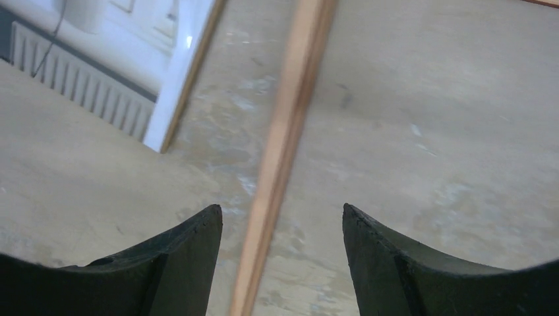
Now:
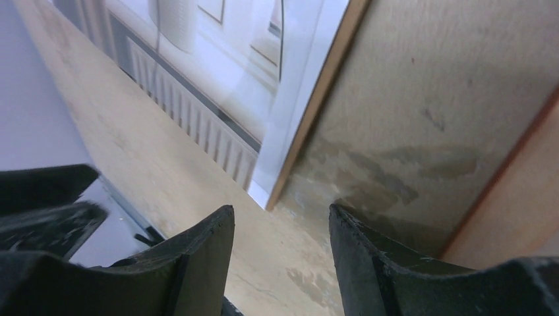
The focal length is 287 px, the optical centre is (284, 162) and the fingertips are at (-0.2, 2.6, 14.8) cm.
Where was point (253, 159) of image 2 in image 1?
[149, 109]
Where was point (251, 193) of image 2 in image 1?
[146, 142]
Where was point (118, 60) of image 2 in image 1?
out of view
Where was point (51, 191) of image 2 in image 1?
out of view
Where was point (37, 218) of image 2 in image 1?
out of view
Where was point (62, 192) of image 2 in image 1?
out of view
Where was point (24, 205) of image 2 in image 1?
out of view
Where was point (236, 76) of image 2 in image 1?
[139, 48]
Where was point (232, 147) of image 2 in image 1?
[121, 100]
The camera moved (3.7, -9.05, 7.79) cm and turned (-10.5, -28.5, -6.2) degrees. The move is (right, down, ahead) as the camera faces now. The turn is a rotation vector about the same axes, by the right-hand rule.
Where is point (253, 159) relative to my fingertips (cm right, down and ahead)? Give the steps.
Match in image 1: (149, 109)
Lens distortion: small
Without the rotation = (149, 109) rotated by (10.5, 28.5, 6.2) degrees = (307, 53)
Parallax in y = 53 - 159 = -106 px
Pixels from centre = 53 - 162 = -109 px
Depth = (focal length · move down - pixels from centre · move ahead) / parallax = (287 · (-9.05) - (-109) · 7.79) / (-106) = (-2597.35 - (-849.11)) / (-106) = -1748.24 / (-106) = 16.5 cm
Right of the camera = (x - centre x) · depth / focal length = (253 - 284) · 16.5 / 287 = -1.8 cm
Down from the camera = (y - centre y) · depth / focal length = (159 - 162) · 16.5 / 287 = -0.2 cm
Offset = (right, down, depth) - fingertips = (-1.8, -0.2, 16.5) - (-0.2, 2.6, 14.8) = (-1.6, -2.8, 1.7) cm
Would the fingertips close on that exact spot? no
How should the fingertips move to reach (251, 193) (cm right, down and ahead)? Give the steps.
Match in image 1: (146, 142)
Lens distortion: small
Without the rotation = (146, 142) rotated by (10.5, 28.5, 6.2) degrees = (302, 85)
Parallax in y = 85 - 193 = -108 px
Pixels from centre = 85 - 162 = -77 px
Depth = (focal length · move down - pixels from centre · move ahead) / parallax = (287 · (-9.05) - (-77) · 7.79) / (-108) = (-2597.35 - (-599.83)) / (-108) = -1997.52 / (-108) = 18.5 cm
Right of the camera = (x - centre x) · depth / focal length = (251 - 284) · 18.5 / 287 = -2.1 cm
Down from the camera = (y - centre y) · depth / focal length = (193 - 162) · 18.5 / 287 = 2.0 cm
Offset = (right, down, depth) - fingertips = (-2.1, 2.0, 18.5) - (-0.2, 2.6, 14.8) = (-1.9, -0.6, 3.7) cm
Would the fingertips close on that exact spot? no
